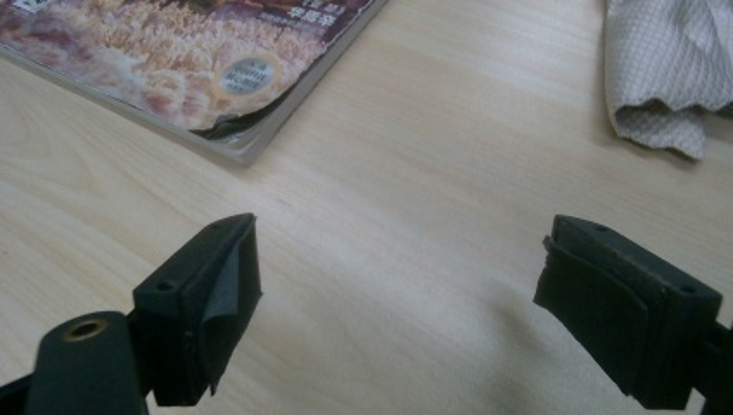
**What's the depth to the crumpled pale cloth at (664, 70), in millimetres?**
I'd say 148 millimetres.

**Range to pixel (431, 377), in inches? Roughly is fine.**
It's roughly 4 inches from the lens.

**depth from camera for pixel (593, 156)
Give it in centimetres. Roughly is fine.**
The depth is 14 centimetres.

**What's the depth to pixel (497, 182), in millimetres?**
Close to 138 millimetres.

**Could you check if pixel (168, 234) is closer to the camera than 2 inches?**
No

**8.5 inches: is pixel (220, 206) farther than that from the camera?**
No

